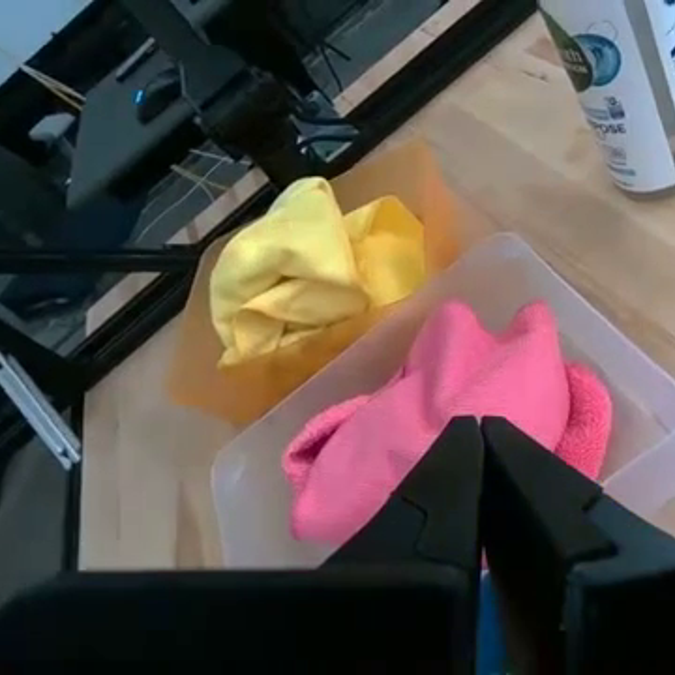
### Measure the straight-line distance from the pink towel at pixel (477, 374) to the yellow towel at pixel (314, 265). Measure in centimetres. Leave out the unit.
16

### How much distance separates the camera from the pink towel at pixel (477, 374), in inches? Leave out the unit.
13

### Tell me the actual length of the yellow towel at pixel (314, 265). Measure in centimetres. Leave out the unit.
17

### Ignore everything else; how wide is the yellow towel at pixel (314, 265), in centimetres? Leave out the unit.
10

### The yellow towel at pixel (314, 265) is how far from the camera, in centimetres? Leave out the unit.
42

